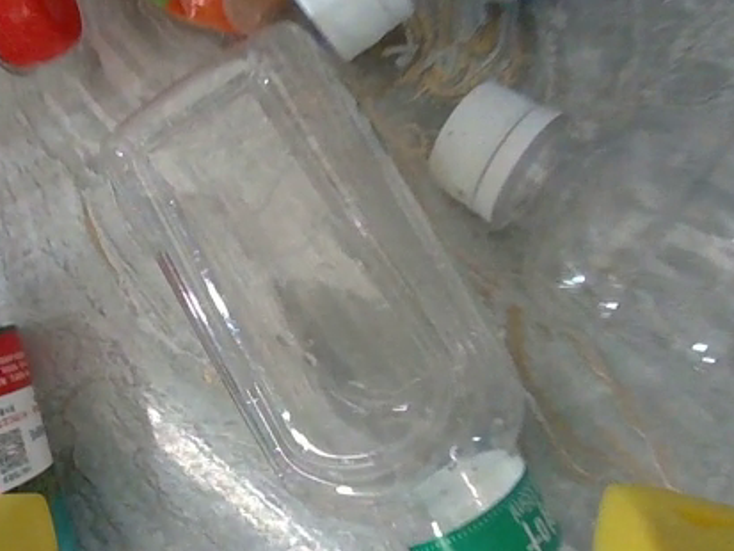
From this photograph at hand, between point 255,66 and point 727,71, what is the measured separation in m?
0.12

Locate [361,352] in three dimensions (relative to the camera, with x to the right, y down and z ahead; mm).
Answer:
(-2, 19, 170)

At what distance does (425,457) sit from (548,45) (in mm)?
114

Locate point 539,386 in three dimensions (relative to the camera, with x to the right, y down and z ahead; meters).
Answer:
(0.047, 0.031, 0.197)

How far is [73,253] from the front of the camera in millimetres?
214

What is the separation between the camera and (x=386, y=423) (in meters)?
0.17

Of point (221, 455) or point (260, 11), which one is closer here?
point (260, 11)

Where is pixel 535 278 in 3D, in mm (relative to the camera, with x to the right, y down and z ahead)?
(46, 1, 195)

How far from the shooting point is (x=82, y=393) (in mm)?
217

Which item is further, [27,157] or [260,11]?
[27,157]

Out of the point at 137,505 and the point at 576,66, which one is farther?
the point at 137,505

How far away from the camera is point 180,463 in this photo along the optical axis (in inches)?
8.40

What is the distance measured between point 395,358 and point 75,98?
130mm

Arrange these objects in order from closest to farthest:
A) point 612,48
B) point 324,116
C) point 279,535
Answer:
point 324,116 → point 612,48 → point 279,535

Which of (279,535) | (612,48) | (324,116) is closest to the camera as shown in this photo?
(324,116)

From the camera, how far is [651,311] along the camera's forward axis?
19.1 cm

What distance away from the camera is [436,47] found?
19.5cm

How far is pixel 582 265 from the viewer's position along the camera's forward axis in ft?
0.63

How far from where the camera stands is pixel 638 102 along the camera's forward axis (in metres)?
0.19

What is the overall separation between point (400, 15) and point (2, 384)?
142 millimetres

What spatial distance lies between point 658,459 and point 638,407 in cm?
1.5

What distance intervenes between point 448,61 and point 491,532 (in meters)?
0.12

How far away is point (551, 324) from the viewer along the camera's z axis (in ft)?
0.64
